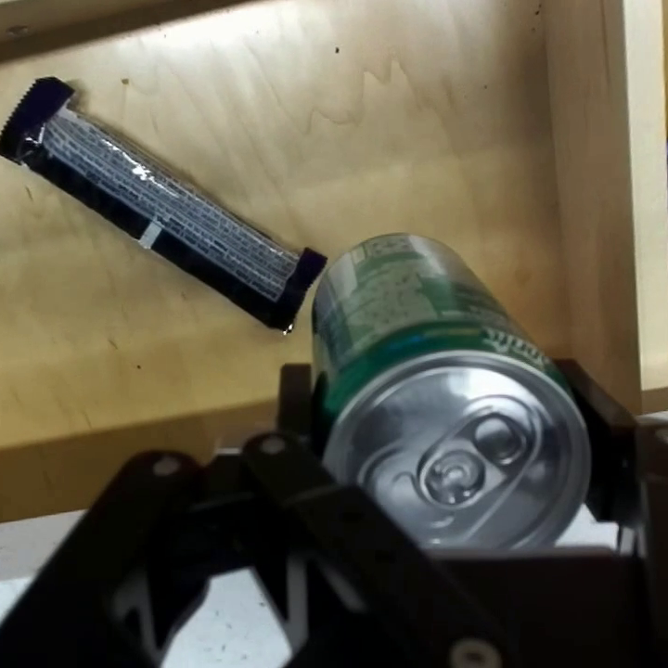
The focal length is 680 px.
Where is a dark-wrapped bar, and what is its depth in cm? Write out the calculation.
Location: (165, 212)
Edges: (138, 242), (182, 174)
Size in pixels = √((182 - 138)² + (242 - 174)²) = 81 px
Physical size ≈ 3.8 cm
Depth = focal length · physical size / size in pixels = 680 · 3.8 / 81 = 31.9 cm
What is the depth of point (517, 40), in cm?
30.8
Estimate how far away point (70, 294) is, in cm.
35.2
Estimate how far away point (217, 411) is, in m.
0.374
